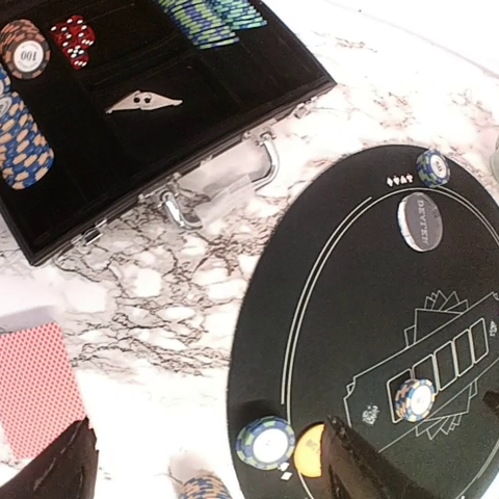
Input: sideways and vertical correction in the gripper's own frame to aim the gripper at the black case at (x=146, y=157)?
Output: Shift 45 mm left and 49 mm up.
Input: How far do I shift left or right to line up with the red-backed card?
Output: My estimate is 116 mm left.
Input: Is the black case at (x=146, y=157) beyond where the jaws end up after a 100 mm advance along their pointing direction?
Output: yes
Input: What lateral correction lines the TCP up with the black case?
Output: Probably 45 mm left.
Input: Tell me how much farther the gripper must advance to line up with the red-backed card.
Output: Estimated 88 mm.
